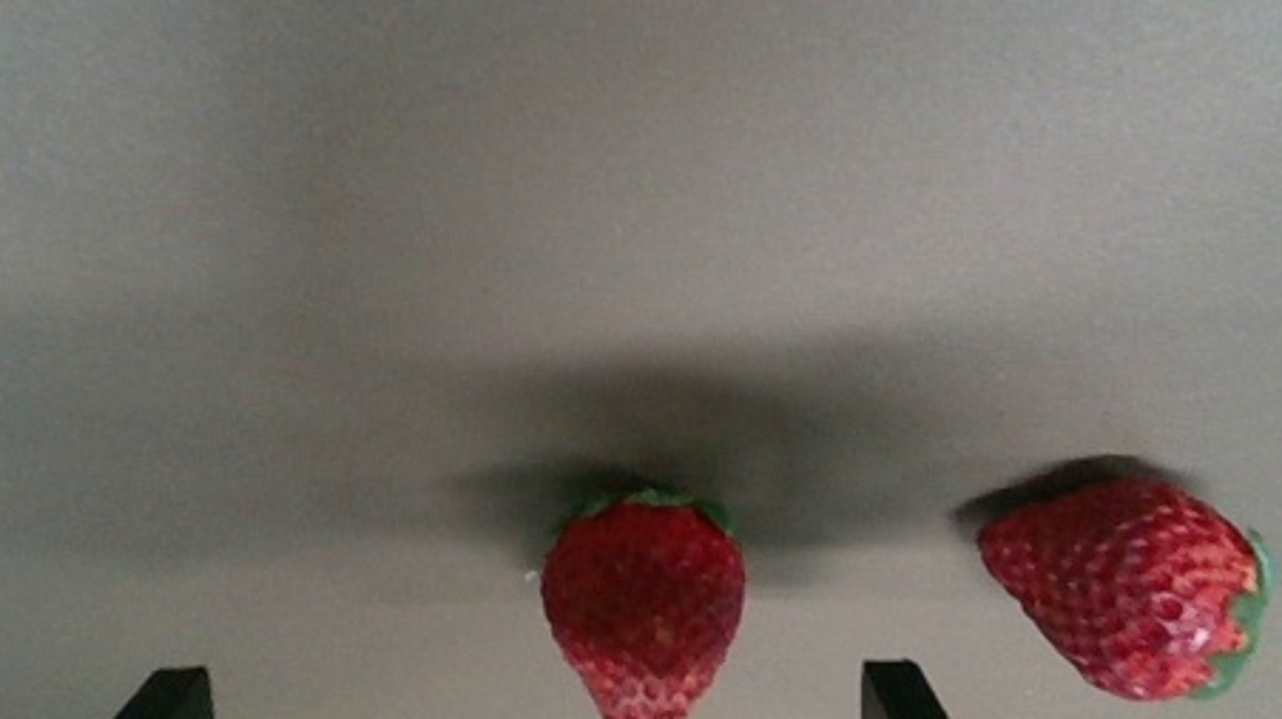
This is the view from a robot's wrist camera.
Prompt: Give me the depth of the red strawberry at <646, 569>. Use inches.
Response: It's 6.3 inches away.

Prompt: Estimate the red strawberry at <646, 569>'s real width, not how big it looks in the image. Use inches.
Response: Around 1.2 inches, I'd say.

